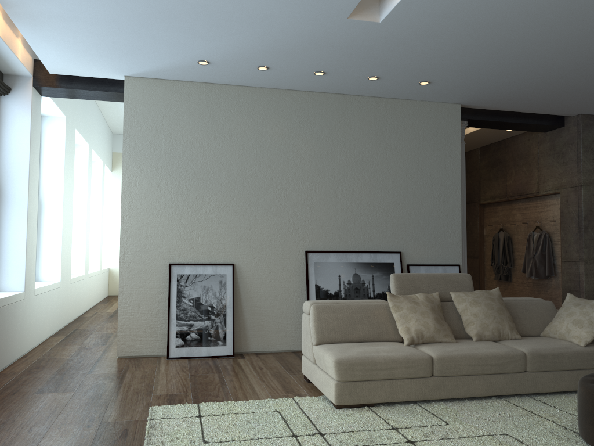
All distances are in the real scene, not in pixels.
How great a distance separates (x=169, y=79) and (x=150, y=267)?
6.74 feet

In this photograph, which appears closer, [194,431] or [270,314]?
[194,431]

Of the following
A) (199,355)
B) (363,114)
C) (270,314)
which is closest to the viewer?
(199,355)

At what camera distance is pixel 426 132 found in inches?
249

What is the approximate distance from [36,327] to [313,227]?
3.41m

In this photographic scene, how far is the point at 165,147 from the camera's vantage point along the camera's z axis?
5.60 m

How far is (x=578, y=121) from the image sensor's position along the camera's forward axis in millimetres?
6905

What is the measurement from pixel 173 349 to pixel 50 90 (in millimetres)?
3176

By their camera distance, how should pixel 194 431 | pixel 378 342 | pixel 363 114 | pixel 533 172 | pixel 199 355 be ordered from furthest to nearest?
pixel 533 172
pixel 363 114
pixel 199 355
pixel 378 342
pixel 194 431

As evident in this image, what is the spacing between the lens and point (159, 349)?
5.48 metres

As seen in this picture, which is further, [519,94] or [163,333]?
[519,94]

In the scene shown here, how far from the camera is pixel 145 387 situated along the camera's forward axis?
424 centimetres

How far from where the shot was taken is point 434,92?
5997 millimetres

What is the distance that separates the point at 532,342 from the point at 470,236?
5251 millimetres

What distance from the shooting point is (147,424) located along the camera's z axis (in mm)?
3329

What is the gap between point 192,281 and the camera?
18.2ft

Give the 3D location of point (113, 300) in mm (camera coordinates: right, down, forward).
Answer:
(-4041, 1704, 11321)

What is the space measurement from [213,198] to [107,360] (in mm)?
2005

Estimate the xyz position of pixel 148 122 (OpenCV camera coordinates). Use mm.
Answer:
(-1612, -1090, 5572)

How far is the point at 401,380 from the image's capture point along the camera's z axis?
3754 mm

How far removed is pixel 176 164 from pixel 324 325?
8.40 ft

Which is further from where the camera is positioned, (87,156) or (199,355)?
(87,156)

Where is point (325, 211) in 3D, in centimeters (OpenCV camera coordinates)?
(33, -13, 599)
